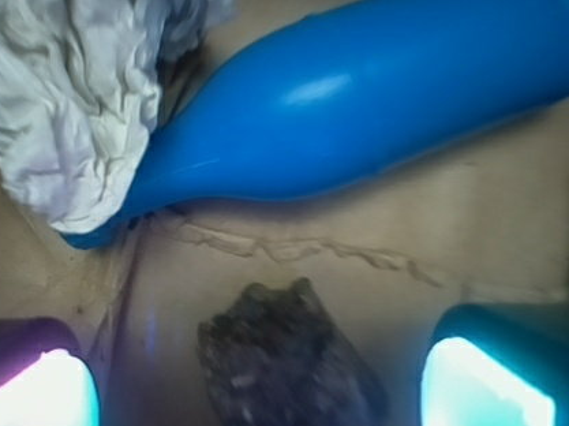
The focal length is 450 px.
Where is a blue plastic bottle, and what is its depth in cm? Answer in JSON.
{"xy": [377, 81], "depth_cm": 7.5}
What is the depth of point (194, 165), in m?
0.08
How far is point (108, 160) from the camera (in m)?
0.06
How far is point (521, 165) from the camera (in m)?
0.10
